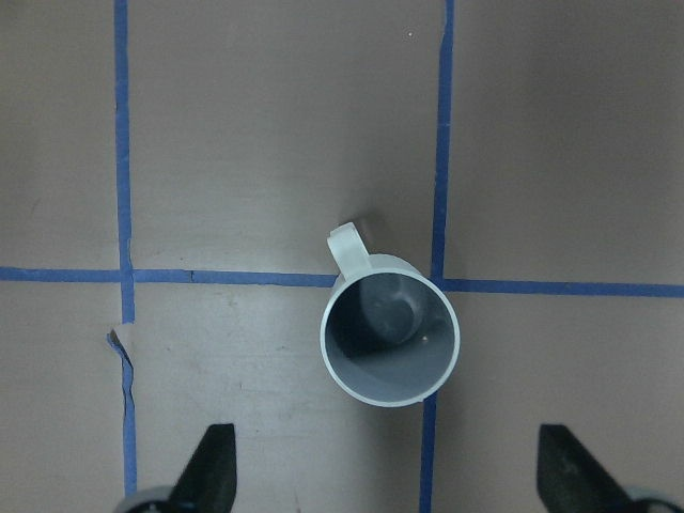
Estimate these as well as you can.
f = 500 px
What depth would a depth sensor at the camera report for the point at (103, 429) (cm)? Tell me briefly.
39.6cm from the camera.
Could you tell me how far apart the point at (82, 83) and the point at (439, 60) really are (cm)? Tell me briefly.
Close to 26.3cm.
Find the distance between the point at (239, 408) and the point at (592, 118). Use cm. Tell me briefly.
Just about 35.0cm.
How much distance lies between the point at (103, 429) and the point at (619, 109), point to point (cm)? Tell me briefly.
Somewhere around 46.9cm.
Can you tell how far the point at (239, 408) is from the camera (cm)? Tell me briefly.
The depth is 39.4cm.
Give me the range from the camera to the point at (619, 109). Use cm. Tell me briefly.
It's 36.7cm away.
